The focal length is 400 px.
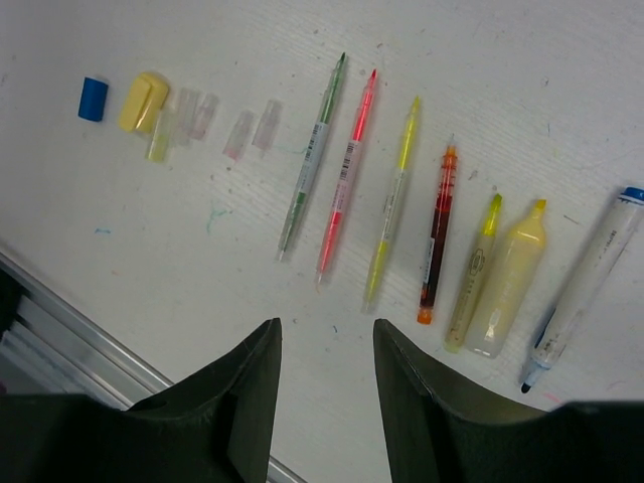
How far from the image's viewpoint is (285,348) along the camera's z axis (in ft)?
0.990

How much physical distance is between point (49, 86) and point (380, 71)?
0.273 metres

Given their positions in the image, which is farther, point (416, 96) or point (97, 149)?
point (97, 149)

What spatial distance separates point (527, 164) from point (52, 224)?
381mm

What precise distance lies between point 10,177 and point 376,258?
0.336 m

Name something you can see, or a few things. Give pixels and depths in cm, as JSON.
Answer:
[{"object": "pink pen", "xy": [347, 171], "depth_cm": 25.7}, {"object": "yellow pen", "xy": [394, 196], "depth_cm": 25.2}, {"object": "green pen", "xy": [314, 166], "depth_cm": 26.5}, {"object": "yellow cap", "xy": [143, 101], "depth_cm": 28.1}, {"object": "red pen", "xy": [437, 236], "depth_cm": 25.0}, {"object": "blue cap", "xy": [94, 99], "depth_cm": 30.1}]

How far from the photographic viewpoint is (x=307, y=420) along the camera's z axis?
12.11 inches

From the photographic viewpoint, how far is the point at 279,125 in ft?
0.897

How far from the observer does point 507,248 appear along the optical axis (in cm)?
23.4

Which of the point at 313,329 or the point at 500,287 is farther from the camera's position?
the point at 313,329

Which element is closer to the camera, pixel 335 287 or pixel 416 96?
pixel 416 96

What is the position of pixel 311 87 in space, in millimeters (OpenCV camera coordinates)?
(-12, -107, 263)

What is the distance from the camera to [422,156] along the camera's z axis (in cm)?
25.1

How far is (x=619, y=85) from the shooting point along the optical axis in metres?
0.217

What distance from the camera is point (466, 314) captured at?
251 millimetres

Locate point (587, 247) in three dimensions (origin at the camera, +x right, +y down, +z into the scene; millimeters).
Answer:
(154, 0, 234)

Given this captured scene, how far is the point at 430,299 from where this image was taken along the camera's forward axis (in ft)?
0.848

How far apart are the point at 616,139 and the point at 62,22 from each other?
39.9cm
